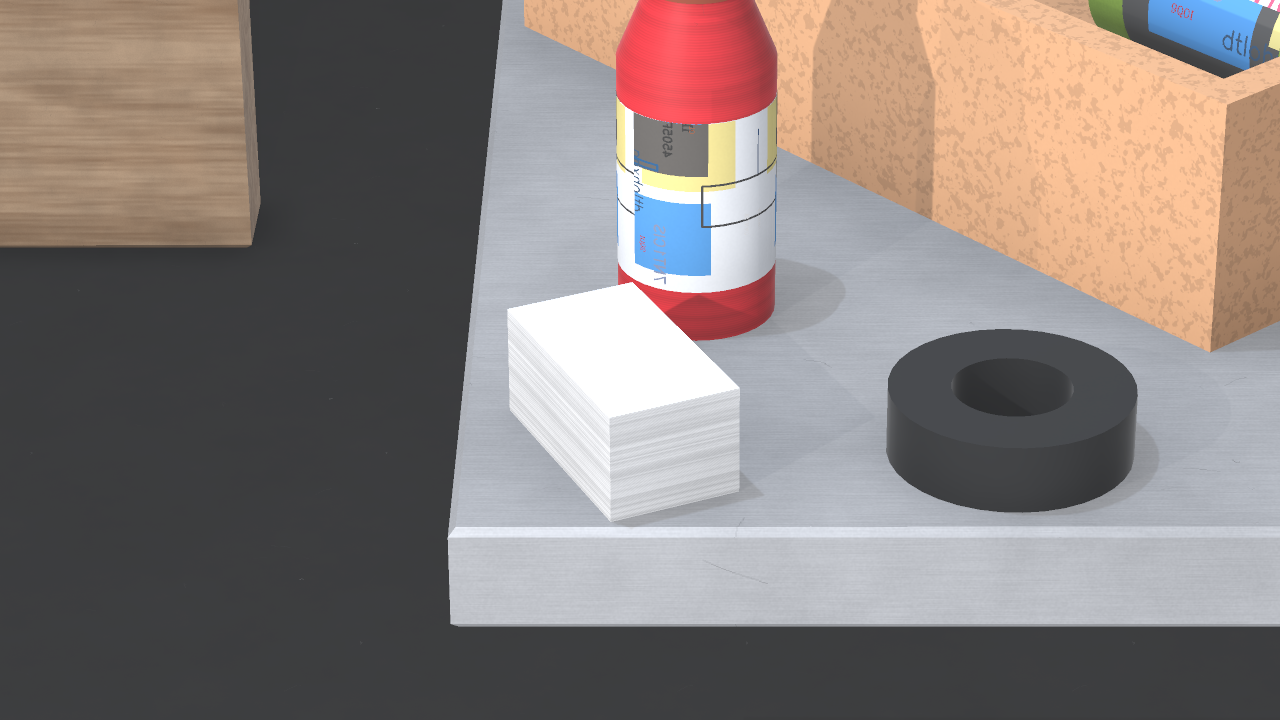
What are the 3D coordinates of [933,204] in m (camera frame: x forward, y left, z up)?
(1.192, -0.086, 0.046)

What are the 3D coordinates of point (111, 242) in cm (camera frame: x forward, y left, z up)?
(304.4, 39.6, 8.8)

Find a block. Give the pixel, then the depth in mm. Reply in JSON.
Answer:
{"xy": [624, 401], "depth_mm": 1035}

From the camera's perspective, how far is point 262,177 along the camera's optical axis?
3.156 meters

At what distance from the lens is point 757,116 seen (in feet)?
3.625

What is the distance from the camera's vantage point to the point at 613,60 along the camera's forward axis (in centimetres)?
129.1

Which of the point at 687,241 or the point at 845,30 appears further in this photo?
the point at 845,30

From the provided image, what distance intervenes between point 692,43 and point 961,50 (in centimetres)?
10.4

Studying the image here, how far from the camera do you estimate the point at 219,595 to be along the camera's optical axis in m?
2.609

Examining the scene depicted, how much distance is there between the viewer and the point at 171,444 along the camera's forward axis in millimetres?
2784

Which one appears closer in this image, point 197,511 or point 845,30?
point 845,30

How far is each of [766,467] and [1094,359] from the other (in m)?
0.092

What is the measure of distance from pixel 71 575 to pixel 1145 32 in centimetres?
148.2

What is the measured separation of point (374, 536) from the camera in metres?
2.673

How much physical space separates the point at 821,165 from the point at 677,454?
208mm

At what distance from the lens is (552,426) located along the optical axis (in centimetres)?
106.7

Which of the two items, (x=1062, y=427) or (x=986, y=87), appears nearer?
(x=1062, y=427)

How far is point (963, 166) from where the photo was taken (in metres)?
1.177
